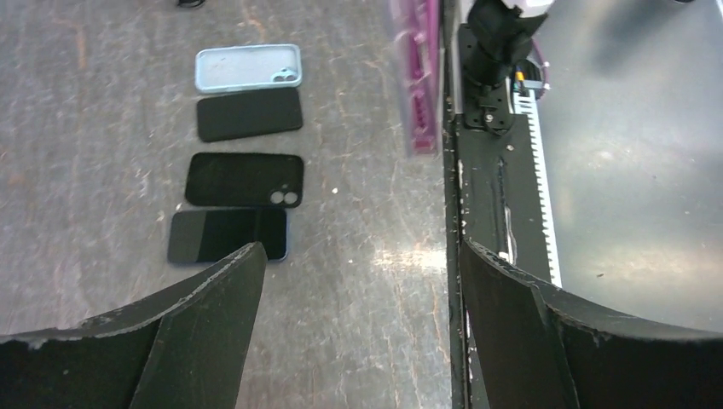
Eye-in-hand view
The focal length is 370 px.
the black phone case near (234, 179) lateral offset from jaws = left 17.4 cm
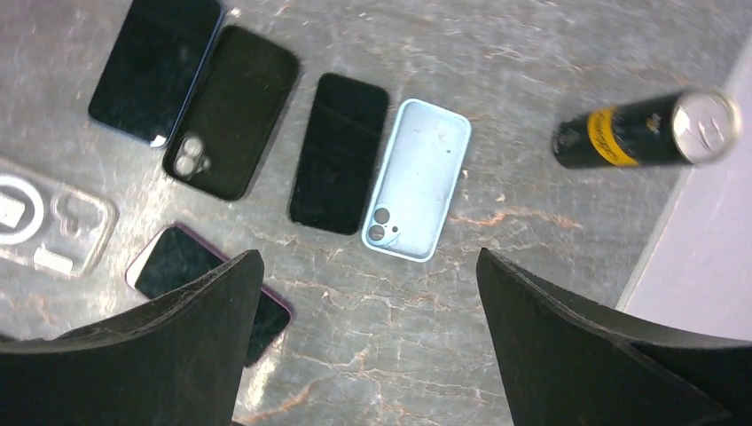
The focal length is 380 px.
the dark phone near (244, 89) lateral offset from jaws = left 11.6 cm
